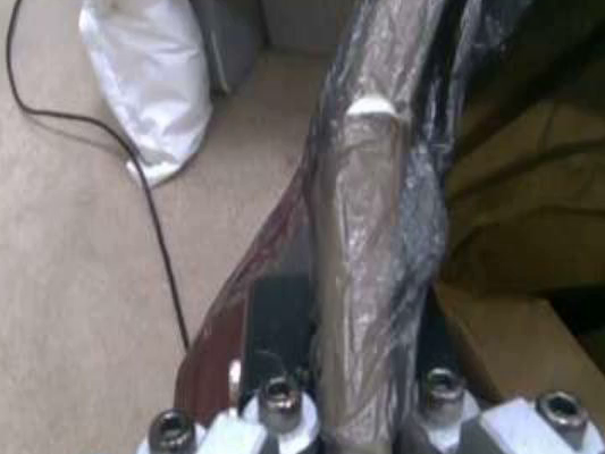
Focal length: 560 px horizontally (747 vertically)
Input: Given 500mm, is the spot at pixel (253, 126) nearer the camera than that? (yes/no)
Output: no
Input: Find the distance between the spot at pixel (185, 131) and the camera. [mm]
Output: 730mm from the camera.
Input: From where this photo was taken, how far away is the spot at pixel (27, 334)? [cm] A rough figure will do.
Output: Roughly 64cm.
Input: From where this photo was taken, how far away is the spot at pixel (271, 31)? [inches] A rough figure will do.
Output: Approximately 33in.
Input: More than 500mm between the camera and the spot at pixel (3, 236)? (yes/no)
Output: yes
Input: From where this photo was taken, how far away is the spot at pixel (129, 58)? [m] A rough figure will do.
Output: 0.68m or so.
